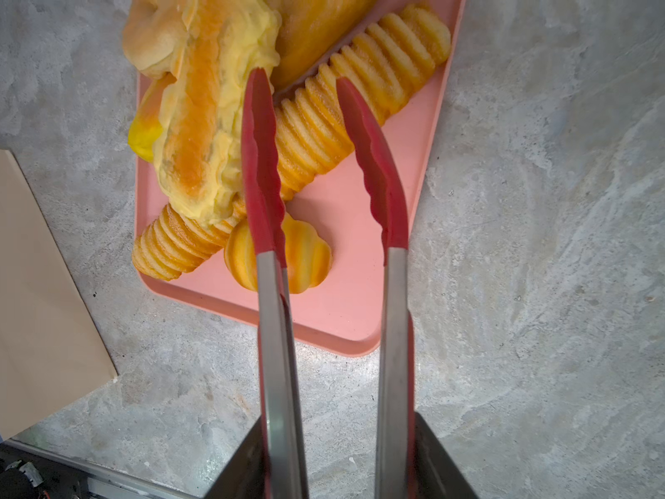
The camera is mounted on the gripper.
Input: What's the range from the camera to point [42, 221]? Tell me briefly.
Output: The distance from the camera to point [42, 221] is 0.348 m.
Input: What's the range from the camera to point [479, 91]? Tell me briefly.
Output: The distance from the camera to point [479, 91] is 0.211 m.
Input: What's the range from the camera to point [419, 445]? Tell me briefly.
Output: The distance from the camera to point [419, 445] is 0.074 m.
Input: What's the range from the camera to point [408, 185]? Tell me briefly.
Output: The distance from the camera to point [408, 185] is 0.228 m.
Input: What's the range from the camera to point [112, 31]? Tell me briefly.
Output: The distance from the camera to point [112, 31] is 0.292 m.
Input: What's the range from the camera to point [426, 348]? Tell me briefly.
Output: The distance from the camera to point [426, 348] is 0.243 m.
